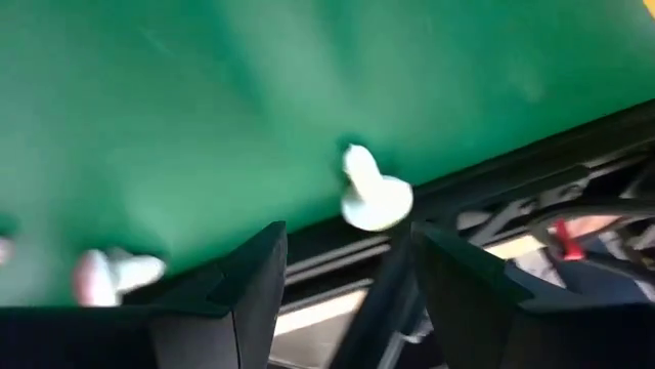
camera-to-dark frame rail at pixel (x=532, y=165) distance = 15.4 centimetres
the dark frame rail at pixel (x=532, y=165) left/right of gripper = Right
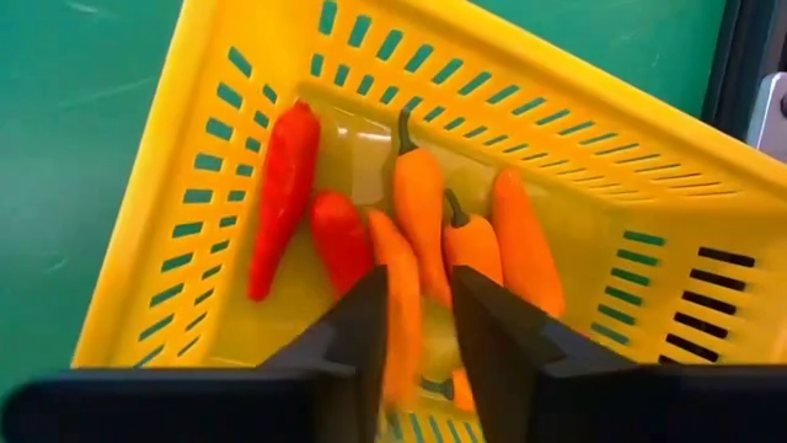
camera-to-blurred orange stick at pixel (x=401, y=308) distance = 11.1 centimetres
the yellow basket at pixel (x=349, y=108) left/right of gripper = Left
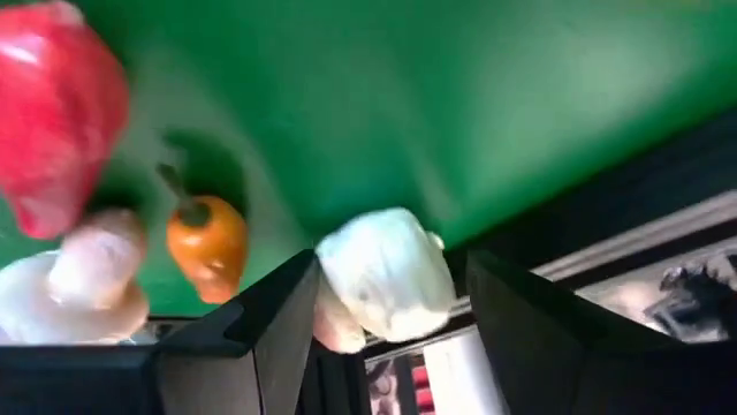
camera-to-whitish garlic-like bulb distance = 9.3 centimetres
